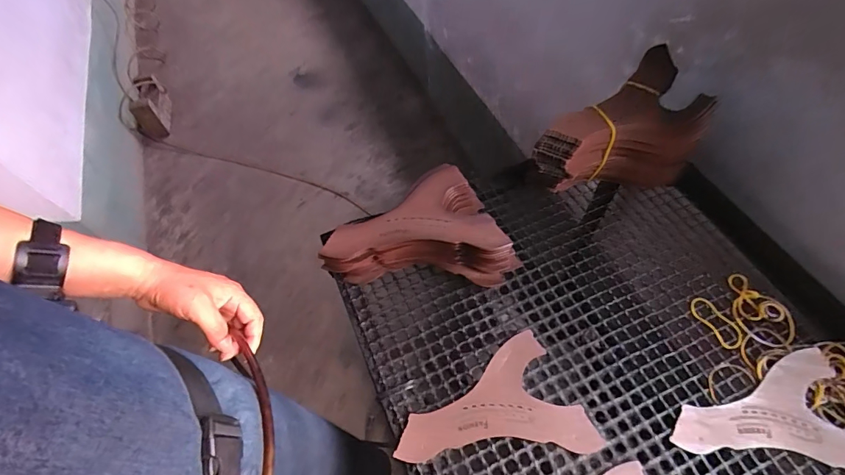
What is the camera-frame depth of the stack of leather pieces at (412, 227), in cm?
59.5
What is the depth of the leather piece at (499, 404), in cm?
48.9
